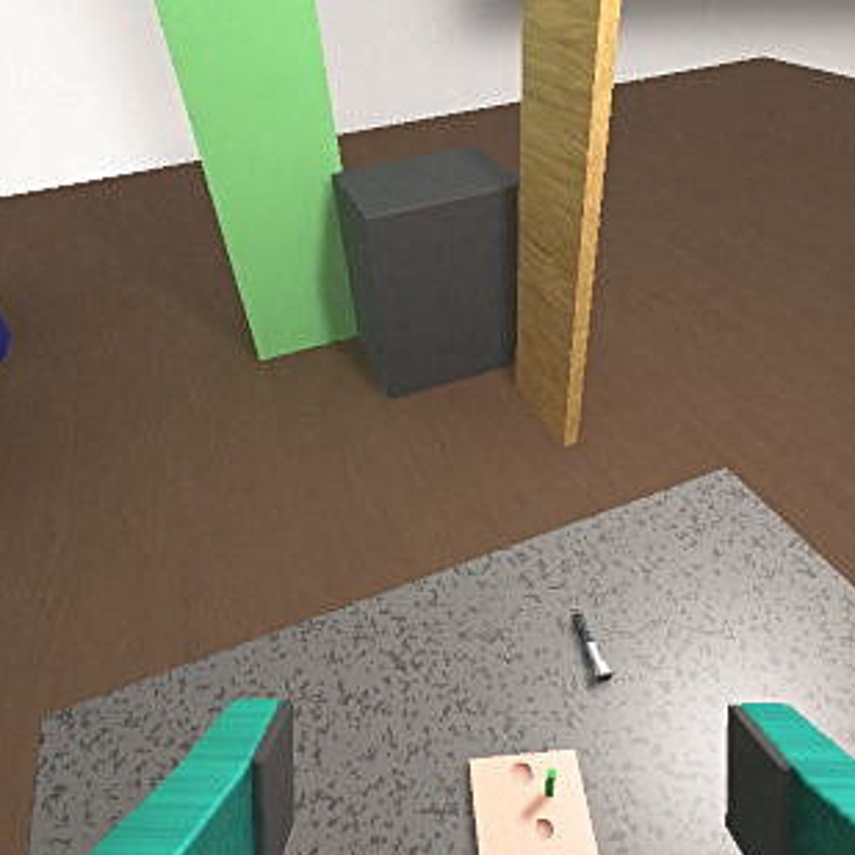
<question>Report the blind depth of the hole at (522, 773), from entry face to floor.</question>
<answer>0.006 m.</answer>
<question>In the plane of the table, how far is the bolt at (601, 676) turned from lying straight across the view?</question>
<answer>78°.</answer>
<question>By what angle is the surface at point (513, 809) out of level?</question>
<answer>0°.</answer>
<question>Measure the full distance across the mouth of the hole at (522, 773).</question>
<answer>0.016 m.</answer>
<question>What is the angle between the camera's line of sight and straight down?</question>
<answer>48°.</answer>
